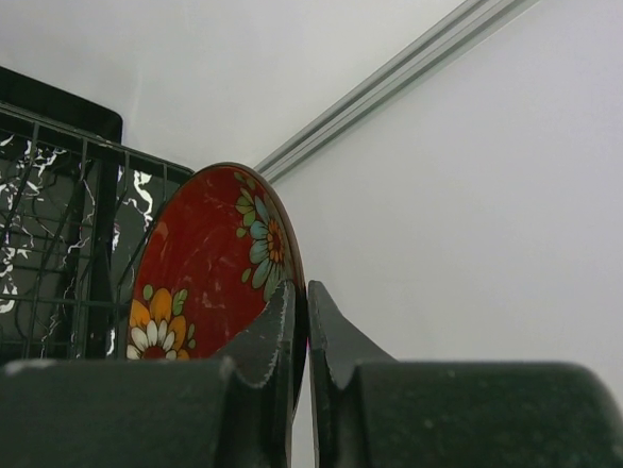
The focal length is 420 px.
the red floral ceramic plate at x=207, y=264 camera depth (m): 0.221
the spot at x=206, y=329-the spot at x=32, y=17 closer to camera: spot at x=206, y=329
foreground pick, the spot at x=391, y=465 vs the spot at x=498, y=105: spot at x=391, y=465
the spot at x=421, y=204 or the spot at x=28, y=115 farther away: spot at x=421, y=204
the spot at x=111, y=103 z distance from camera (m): 0.455
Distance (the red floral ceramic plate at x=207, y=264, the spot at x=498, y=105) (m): 0.314
